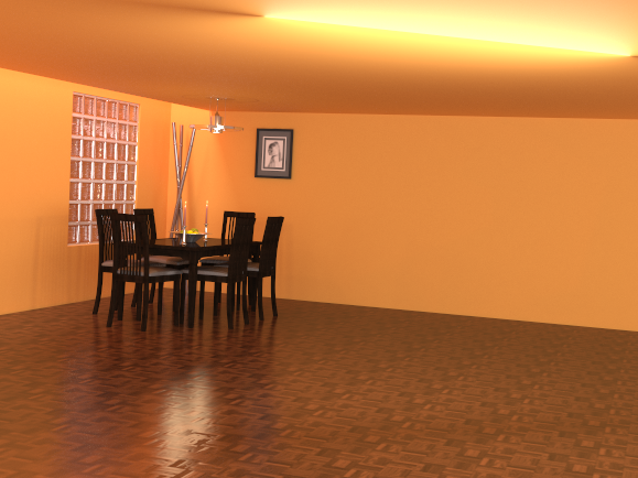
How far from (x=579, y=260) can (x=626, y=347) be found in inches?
47.6

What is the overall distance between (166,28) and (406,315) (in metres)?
4.50

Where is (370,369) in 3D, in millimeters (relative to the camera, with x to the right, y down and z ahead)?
(300, 761, 5704)

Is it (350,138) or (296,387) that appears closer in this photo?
(296,387)

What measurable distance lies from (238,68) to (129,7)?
6.30 ft

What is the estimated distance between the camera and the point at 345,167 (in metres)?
8.79

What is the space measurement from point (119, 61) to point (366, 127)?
11.5 ft

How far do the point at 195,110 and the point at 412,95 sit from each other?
3063 mm

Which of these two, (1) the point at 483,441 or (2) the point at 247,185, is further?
(2) the point at 247,185

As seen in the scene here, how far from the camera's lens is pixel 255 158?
9.08m

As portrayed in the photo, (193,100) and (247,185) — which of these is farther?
(247,185)

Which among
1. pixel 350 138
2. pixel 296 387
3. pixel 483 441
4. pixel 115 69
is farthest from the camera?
pixel 350 138

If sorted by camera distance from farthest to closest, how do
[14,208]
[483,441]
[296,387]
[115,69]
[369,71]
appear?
[14,208], [115,69], [369,71], [296,387], [483,441]

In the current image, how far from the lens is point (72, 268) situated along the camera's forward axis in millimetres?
7924

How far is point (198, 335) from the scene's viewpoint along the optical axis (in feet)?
21.7

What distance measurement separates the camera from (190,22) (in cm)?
413

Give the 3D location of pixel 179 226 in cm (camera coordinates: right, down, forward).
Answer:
(-135, -12, 936)

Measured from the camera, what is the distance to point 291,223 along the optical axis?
8987mm

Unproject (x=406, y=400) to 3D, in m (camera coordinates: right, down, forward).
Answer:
(0.43, 0.81, 4.91)

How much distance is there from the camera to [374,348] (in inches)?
254

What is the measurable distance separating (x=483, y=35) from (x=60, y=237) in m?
4.60

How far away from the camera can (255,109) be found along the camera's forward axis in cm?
878

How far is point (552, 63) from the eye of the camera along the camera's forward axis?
489 centimetres
